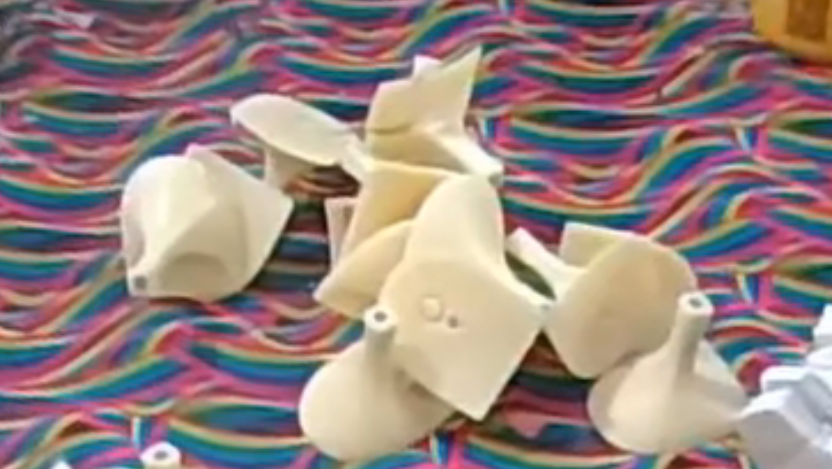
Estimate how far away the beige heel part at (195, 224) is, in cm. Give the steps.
Edge pixels: (119, 211), (291, 211)
True span ≈ 6.1 cm
Span in pixels = 291 - 119 = 172 px
Focal length ≈ 1630 px
Depth = focal length × true span / span in pixels = 1630 × 6.1 / 172 = 57.8 cm
